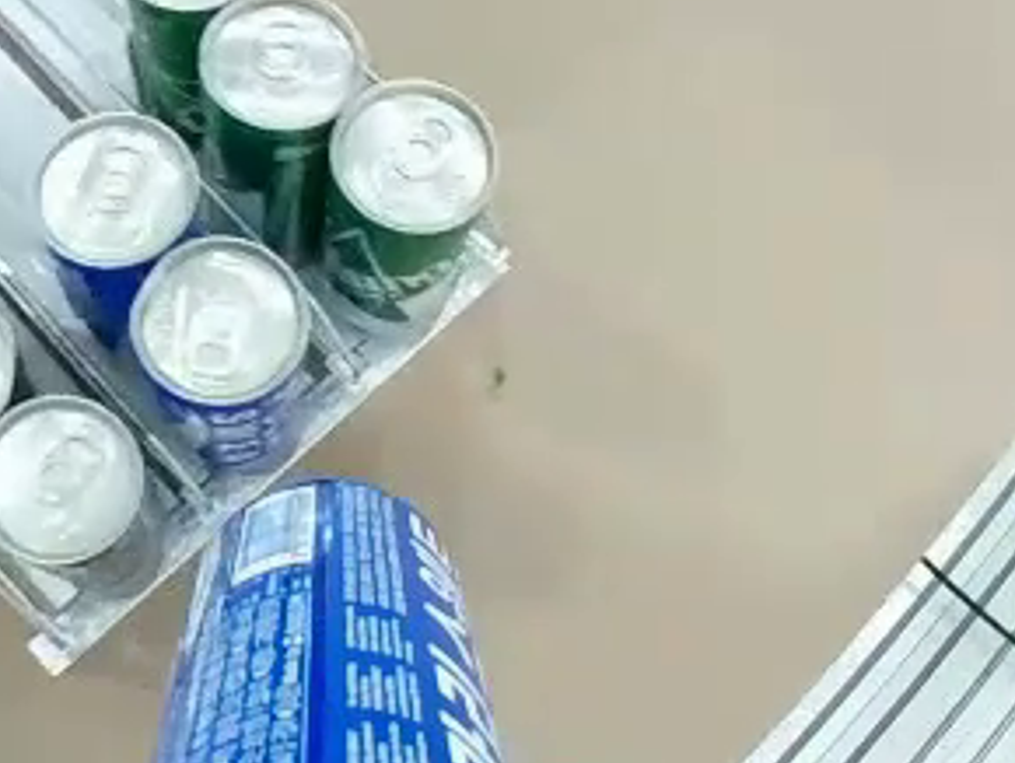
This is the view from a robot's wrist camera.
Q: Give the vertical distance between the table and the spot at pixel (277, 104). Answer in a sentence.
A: The spot at pixel (277, 104) is 14.2 cm above the table.
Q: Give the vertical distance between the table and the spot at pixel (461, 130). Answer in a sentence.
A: Relative to the table, the height of the spot at pixel (461, 130) is 14.2 cm.
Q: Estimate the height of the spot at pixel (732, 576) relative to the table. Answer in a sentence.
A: The spot at pixel (732, 576) is 0.0 cm above the table.
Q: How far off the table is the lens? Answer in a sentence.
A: The lens's height over the table is 50.0 cm.
